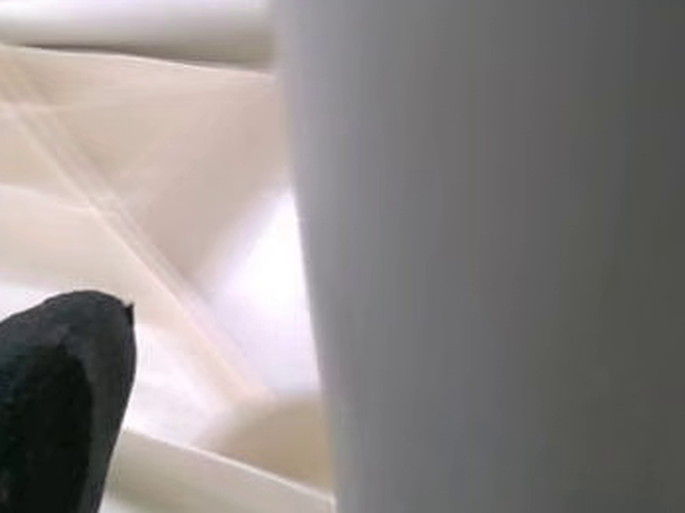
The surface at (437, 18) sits 56 mm from the camera.
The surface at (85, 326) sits 84 mm from the camera.
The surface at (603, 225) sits 50 mm from the camera.
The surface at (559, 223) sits 52 mm from the camera.
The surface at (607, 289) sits 51 mm from the camera.
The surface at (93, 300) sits 91 mm from the camera.
